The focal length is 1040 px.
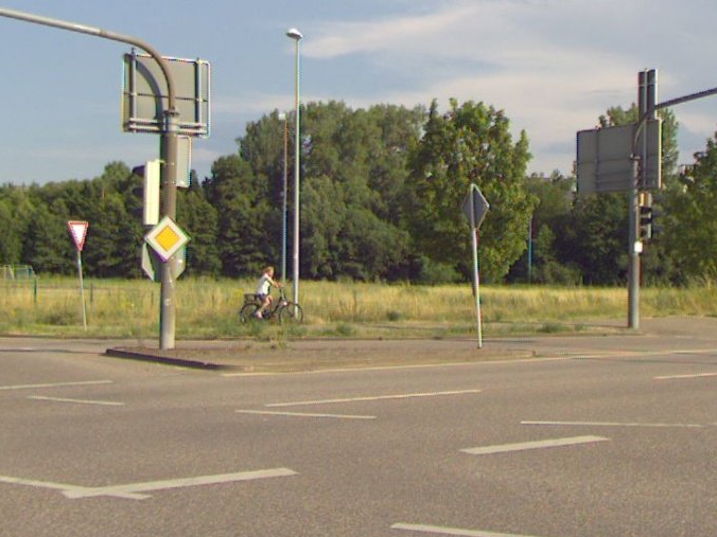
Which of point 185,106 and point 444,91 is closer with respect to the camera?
point 185,106

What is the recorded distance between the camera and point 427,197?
42.3 metres

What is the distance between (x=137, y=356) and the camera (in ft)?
54.1

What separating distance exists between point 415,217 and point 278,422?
35085 mm

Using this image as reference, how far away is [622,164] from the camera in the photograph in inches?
1080

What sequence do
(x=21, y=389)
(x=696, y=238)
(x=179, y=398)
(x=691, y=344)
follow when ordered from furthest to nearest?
(x=696, y=238)
(x=691, y=344)
(x=21, y=389)
(x=179, y=398)

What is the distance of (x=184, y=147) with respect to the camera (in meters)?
19.4

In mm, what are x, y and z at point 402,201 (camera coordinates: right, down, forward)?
(1857, -2778, 44673)

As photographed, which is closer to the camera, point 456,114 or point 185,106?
point 185,106

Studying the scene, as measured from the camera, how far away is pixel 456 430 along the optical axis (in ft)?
28.2

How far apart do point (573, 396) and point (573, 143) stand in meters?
19.2

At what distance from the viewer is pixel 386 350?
1691 centimetres

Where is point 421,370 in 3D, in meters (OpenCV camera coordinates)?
(0.83, 1.29, 13.91)

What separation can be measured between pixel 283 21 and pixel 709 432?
72.0 ft

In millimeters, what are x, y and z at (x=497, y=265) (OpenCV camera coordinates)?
(5851, -157, 44053)

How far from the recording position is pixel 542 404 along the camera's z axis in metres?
10.3

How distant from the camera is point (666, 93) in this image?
84.8 feet

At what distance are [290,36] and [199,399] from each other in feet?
64.3

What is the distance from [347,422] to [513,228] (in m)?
34.9

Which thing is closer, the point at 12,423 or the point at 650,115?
the point at 12,423

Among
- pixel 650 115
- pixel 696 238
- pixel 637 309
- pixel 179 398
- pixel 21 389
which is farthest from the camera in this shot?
pixel 696 238

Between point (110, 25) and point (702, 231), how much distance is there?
134ft

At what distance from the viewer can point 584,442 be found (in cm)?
807
